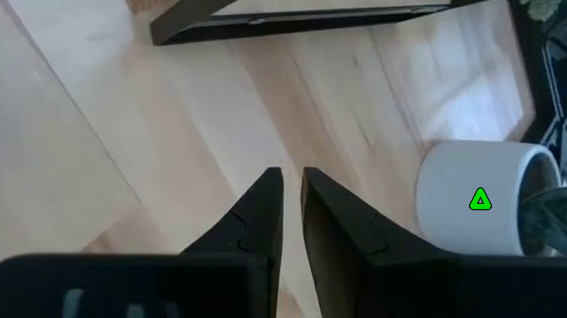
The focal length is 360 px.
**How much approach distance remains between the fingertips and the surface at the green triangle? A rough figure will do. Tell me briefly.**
12cm or so.

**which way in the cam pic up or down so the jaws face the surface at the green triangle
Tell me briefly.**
Should be down.

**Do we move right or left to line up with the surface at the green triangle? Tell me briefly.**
Right!

